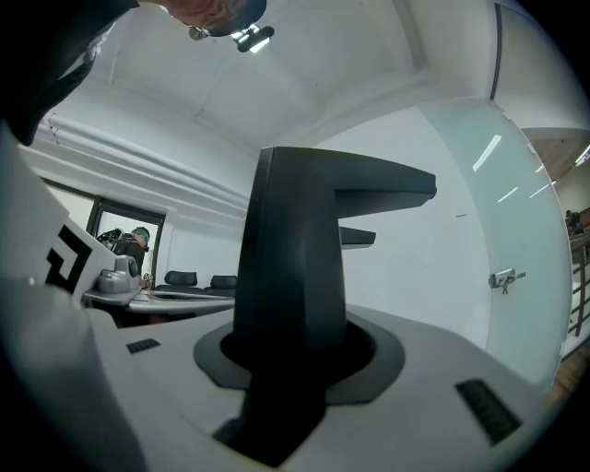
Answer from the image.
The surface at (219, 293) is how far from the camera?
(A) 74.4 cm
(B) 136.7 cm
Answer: (B)
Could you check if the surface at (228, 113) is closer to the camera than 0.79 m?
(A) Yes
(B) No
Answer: (B)
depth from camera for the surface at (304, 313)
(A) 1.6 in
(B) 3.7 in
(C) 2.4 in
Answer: (C)
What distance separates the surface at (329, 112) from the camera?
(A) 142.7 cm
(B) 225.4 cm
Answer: (A)
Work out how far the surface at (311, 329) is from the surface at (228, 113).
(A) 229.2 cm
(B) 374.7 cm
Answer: (A)
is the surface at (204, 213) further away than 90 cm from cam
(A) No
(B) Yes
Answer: (B)
